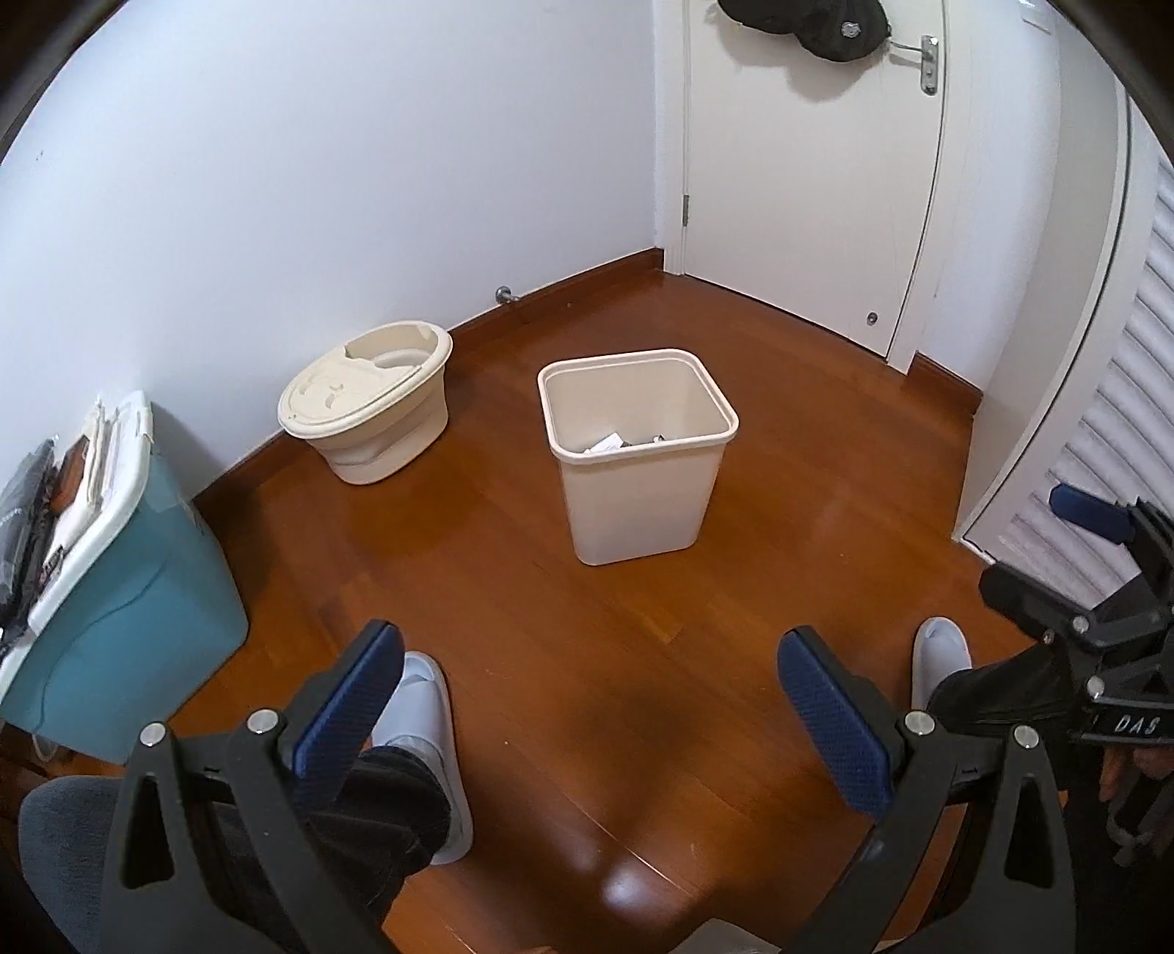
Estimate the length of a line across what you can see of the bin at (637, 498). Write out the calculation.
Physical size ≈ 31.2 cm
Edges: (628, 353), (666, 551)
Size in the image = sqrt((666 - 628)^2 + (551 - 353)^2) = 202 px
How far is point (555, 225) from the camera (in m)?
1.150
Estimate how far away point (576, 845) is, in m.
0.434
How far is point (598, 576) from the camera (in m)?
0.699
